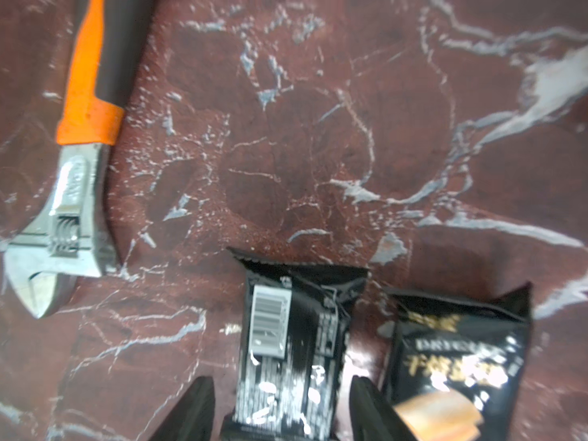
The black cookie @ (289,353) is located 0.015 m from the end effector's fingertips.
